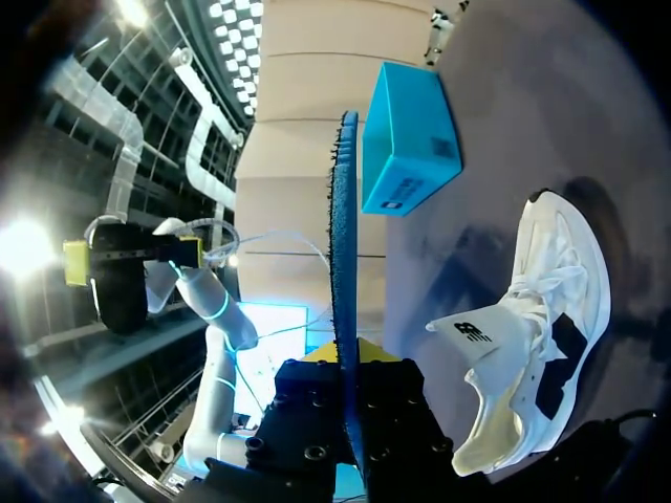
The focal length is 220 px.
The spot at pixel column 461, row 232 has a depth from the camera of 37 cm.
The range from the camera to the spot at pixel column 372, row 238 is 192 cm.
The distance from the camera to the spot at pixel column 416, row 242 is 59 cm.
The distance separating the spot at pixel column 259, row 310 and the spot at pixel column 300, row 242 is roughly 72 cm.
From the lens, the spot at pixel column 263, row 246 is about 186 cm away.
The spot at pixel column 372, row 238 and the spot at pixel column 263, row 246 sit about 97 cm from each other.
The camera is separated from the spot at pixel column 259, row 310 by 182 cm.
In the real scene, the spot at pixel column 461, row 232 and the spot at pixel column 416, row 242 are separated by 22 cm, point to point.
